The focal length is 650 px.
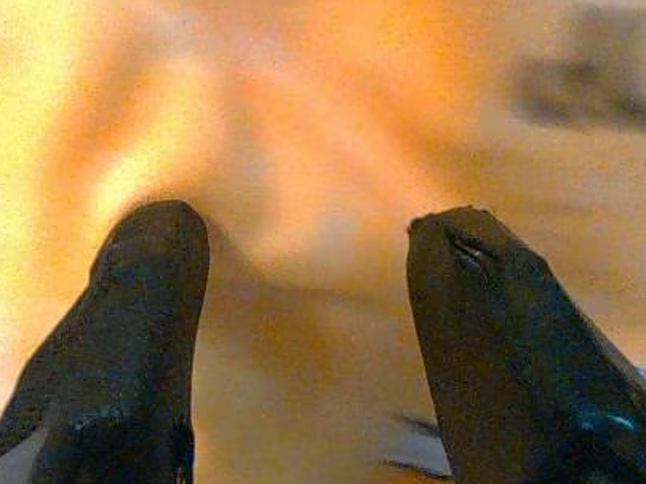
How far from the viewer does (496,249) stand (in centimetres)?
8.4

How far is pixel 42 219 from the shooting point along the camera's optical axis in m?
0.097

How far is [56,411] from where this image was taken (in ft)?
0.201

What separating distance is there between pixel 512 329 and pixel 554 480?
0.015 meters

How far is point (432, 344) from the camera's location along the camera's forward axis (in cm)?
9.5

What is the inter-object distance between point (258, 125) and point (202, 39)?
0.055 feet

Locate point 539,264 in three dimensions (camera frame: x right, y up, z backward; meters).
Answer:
(0.026, -0.003, -0.081)

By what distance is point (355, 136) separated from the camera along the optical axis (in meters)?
0.113

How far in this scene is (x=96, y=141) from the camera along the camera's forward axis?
9.6cm

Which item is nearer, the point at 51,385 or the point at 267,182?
the point at 51,385

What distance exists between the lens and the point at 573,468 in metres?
0.066

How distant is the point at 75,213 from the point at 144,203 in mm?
11

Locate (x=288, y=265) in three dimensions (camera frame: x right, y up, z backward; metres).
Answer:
(-0.006, -0.004, -0.111)

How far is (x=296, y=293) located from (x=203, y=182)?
25 millimetres

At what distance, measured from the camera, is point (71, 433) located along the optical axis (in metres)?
0.060

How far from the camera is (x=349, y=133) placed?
11.2 cm

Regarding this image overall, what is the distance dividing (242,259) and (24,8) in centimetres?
5.2

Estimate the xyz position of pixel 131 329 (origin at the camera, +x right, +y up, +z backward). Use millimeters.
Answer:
(-21, -10, -69)

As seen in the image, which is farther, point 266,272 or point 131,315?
point 266,272

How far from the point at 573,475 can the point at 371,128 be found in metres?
0.065
